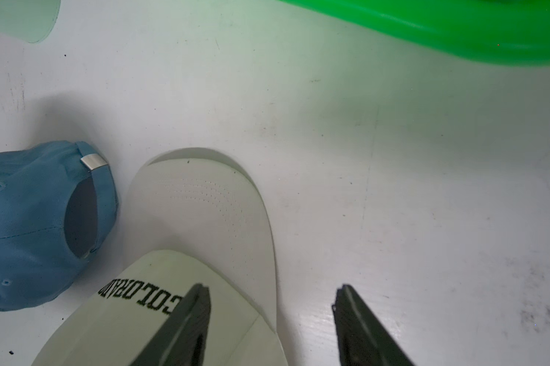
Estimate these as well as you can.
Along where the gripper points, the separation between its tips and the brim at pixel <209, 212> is 120 millimeters.
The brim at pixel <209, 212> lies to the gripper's left.
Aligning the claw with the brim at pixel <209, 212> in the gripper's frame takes 54 millimeters to the left and 57 millimeters down.
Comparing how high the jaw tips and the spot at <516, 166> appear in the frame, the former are lower.
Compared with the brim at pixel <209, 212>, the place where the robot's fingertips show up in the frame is lower.
